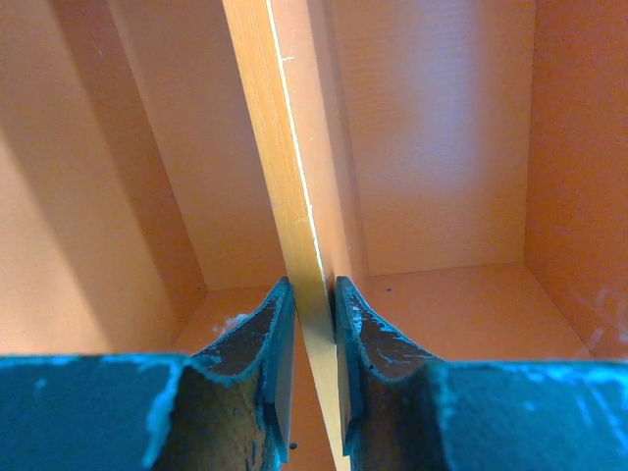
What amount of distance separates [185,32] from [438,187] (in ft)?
0.807

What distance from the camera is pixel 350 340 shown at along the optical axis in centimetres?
8.7

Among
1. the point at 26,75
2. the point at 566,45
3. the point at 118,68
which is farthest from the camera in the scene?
the point at 118,68

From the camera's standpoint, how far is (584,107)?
0.237 metres

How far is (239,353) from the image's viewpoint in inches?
3.08

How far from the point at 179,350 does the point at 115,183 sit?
0.152 meters

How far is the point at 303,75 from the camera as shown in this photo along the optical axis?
0.144 metres

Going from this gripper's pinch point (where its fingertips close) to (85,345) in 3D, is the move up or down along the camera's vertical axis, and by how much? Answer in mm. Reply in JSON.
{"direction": "down", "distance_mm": 53}

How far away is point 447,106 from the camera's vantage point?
0.308 metres

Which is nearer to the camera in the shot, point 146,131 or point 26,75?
point 26,75

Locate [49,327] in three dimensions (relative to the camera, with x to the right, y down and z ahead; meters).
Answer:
(-0.159, 0.054, 0.223)

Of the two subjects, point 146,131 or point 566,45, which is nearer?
point 566,45

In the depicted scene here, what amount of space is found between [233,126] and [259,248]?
0.394 feet

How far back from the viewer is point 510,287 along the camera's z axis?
0.335 meters

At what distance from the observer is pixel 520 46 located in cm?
28.6

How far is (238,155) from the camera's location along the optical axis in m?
0.343

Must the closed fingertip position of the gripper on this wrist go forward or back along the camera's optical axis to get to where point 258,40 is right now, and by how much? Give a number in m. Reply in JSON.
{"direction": "back", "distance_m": 0.043}

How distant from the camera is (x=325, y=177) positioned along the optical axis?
0.170 metres

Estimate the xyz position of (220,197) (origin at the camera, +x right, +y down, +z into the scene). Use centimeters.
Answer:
(-9.4, -3.5, 36.2)

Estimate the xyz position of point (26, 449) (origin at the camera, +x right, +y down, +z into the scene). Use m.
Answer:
(-0.023, 0.017, 0.030)

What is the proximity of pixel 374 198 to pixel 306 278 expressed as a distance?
0.222 m

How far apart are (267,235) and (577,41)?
0.280 m

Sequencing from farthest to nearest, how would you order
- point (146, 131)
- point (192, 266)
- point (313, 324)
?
point (192, 266), point (146, 131), point (313, 324)

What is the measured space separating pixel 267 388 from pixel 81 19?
311 millimetres

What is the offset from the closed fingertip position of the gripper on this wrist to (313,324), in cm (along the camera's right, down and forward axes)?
(0.0, 1.3, -1.1)

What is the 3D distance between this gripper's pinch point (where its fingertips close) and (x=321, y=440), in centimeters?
13.6
